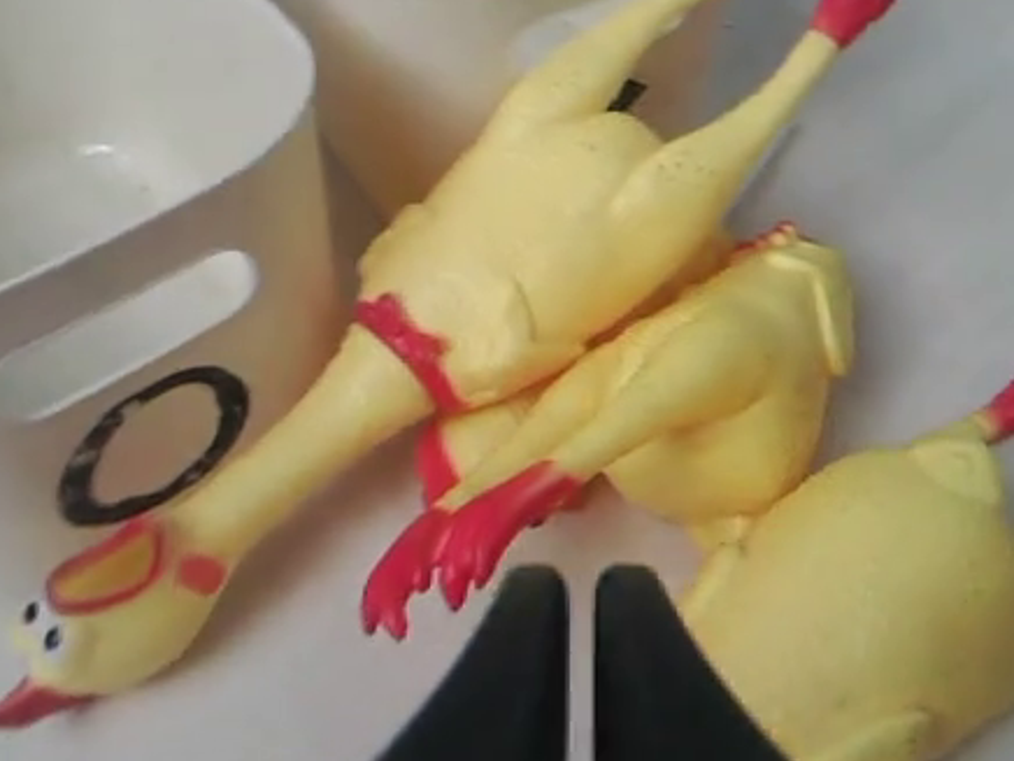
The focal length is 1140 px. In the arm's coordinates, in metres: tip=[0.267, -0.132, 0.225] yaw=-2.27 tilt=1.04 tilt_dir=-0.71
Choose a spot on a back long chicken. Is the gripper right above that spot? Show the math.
Back long chicken: pixel (533, 231)
Spot straight below the gripper: below the picture
Gap right in the picture ≈ -0.012 m
Gap up in the picture ≈ 0.216 m
Picture right, in the arm's axes = (cos(yaw), sin(yaw)) = (cos(-2.27), sin(-2.27)) = (-0.644, -0.765)
Picture up, in the arm's axes = (-sin(yaw), cos(yaw)) = (0.765, -0.644)
Move = gap right · picture right + gap up · picture up = -0.012 · (-0.644, -0.765) + 0.216 · (0.765, -0.644) = (0.173, -0.130) m
Target = tip + move = (0.267, -0.132) + (0.173, -0.130) = (0.440, -0.262) m
Length of the move = √(0.173² + (-0.130)²) = 0.216 m
Lined up (within 0.02 m)? 0.216 ≥ 0.02, so no
